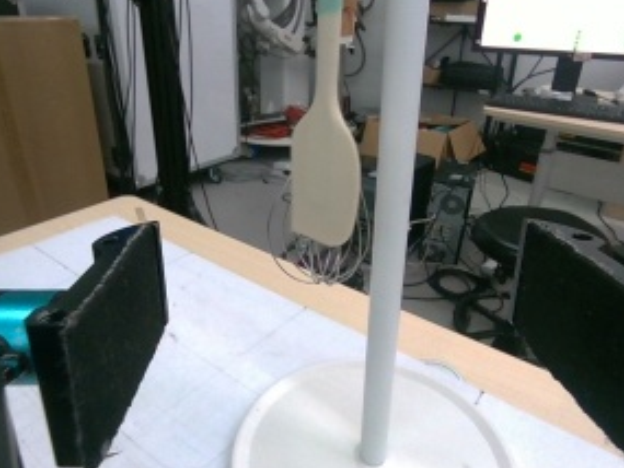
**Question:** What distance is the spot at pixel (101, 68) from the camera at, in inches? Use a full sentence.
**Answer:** Relative to the camera, the spot at pixel (101, 68) sits at a depth of 82 in.

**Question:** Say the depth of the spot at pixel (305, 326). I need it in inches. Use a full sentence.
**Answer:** The spot at pixel (305, 326) lies at roughly 20 in from the camera.

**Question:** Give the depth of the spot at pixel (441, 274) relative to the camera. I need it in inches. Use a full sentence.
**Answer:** By my estimate, the spot at pixel (441, 274) is 72 in from the camera.

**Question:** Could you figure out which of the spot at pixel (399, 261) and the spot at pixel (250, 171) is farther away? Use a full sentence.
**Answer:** Comparing the spot at pixel (250, 171) and the spot at pixel (399, 261), the more distant object is the spot at pixel (250, 171).

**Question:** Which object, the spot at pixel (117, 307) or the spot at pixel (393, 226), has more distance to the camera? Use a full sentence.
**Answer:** Of the spot at pixel (117, 307) and the spot at pixel (393, 226), the camera is farther from the spot at pixel (393, 226).

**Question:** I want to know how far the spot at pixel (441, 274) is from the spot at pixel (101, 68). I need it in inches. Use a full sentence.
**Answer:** The real-world distance between the spot at pixel (441, 274) and the spot at pixel (101, 68) is approximately 67 in.

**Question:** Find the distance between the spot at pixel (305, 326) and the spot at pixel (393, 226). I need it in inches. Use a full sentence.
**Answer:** The distance of the spot at pixel (305, 326) from the spot at pixel (393, 226) is about 11 in.

